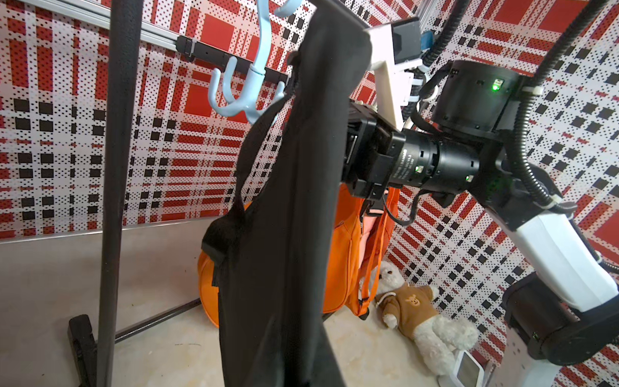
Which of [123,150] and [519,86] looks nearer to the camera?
[123,150]

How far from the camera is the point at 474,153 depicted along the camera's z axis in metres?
0.278

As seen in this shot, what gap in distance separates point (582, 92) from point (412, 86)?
2.371 feet

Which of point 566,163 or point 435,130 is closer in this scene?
point 435,130

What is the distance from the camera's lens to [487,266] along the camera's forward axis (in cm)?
82.5

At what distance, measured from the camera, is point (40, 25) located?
370 mm

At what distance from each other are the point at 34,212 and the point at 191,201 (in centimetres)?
34.3

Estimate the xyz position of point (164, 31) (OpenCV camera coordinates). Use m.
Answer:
(-0.272, -0.283, 0.453)

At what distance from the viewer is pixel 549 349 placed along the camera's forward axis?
1.189ft

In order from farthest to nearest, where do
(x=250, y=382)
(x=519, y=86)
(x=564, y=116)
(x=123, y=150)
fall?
(x=564, y=116), (x=519, y=86), (x=123, y=150), (x=250, y=382)

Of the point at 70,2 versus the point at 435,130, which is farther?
the point at 70,2

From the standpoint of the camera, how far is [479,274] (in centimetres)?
83.9

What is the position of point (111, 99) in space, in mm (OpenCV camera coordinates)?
(-132, -59, 160)

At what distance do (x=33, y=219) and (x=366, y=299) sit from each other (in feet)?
2.500

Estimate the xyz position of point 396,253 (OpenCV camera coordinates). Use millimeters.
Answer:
(328, 212, 1018)

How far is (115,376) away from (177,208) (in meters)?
0.433

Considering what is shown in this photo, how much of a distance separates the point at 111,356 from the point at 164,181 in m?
0.468

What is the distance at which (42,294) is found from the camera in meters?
0.442

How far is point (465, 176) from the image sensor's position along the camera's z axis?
280mm

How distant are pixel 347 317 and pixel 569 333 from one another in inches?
18.13

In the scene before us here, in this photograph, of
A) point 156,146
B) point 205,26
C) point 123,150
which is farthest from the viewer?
point 156,146

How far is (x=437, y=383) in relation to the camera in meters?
0.677

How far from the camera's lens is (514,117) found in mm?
251
